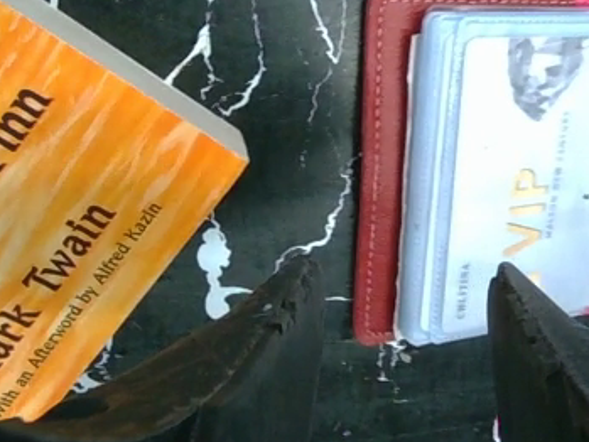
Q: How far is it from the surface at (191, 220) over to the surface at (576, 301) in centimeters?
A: 12.2 centimeters
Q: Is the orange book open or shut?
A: The orange book is shut.
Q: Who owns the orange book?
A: The photo can't show that.
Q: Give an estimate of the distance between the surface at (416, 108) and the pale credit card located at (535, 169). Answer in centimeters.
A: 3.9 centimeters
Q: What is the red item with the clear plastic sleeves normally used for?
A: It is normally used for holding and protecting cards.
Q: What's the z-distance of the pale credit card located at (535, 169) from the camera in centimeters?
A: 19.2 centimeters
